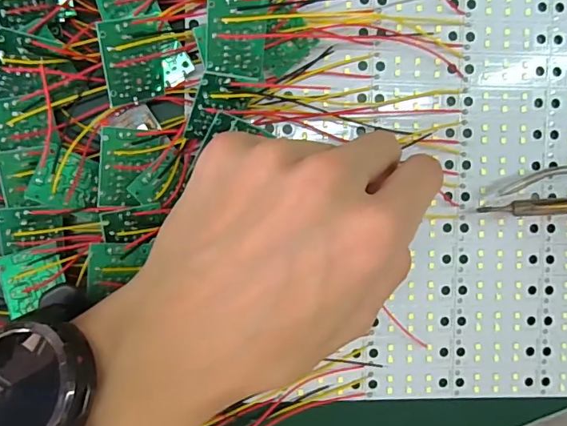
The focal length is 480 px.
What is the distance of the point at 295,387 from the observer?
0.787 ft

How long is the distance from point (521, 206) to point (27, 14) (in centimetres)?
23.7

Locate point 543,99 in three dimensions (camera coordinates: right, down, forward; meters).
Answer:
(0.132, -0.058, 0.249)

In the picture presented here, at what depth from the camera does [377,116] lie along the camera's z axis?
0.238m

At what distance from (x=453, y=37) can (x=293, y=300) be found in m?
0.166

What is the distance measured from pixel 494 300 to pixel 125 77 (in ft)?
0.688

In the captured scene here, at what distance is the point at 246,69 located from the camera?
0.207 metres

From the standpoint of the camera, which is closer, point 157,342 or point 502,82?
point 157,342

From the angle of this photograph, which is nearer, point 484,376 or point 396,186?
point 396,186

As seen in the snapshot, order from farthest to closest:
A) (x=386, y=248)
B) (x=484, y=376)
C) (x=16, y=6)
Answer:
1. (x=484, y=376)
2. (x=16, y=6)
3. (x=386, y=248)

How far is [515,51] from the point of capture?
0.244 metres

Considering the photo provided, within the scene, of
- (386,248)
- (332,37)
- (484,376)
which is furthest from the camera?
(484,376)

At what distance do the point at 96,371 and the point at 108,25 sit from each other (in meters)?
0.131

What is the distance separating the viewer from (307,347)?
0.165 meters

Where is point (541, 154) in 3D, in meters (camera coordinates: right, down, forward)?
(0.131, -0.030, 0.250)

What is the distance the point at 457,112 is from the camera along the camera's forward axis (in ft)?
0.800

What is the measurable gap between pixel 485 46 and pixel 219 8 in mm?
138

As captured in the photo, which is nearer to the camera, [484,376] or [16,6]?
[16,6]

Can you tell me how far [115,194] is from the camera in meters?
0.205

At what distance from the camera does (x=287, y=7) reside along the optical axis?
21.1 centimetres

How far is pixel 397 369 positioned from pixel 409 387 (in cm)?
1.1

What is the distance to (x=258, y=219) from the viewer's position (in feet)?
0.519

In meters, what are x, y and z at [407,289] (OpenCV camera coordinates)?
(0.062, 0.038, 0.246)
